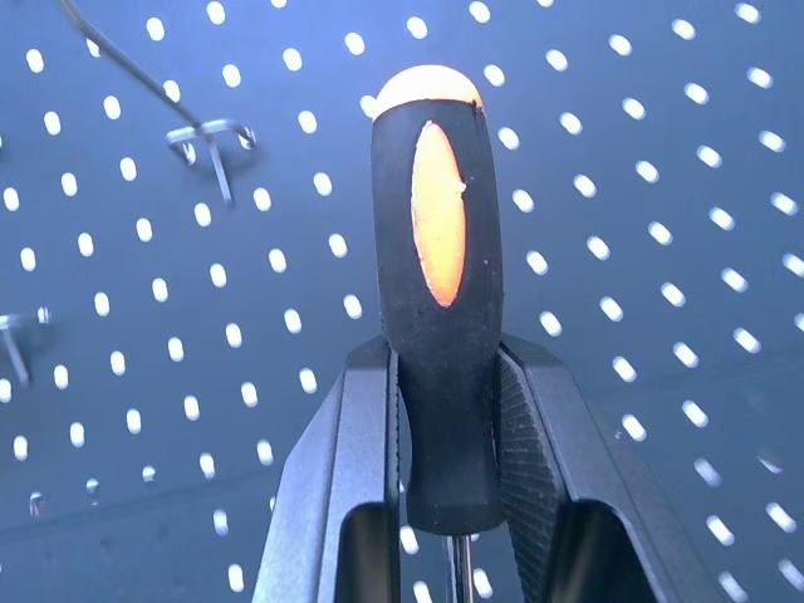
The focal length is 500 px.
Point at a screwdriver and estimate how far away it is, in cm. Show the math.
Location: (434, 185)
Edge pixels: (388, 338), (500, 328)
Size in pixels = sqrt((500 - 388)^2 + (338 - 328)^2) = 112 px
True size ≈ 2.0 cm
Depth = focal length * true size / size in pixels = 500 * 2.0 / 112 = 8.9 cm
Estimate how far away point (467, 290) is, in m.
0.085
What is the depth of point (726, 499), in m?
0.148
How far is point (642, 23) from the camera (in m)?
0.171
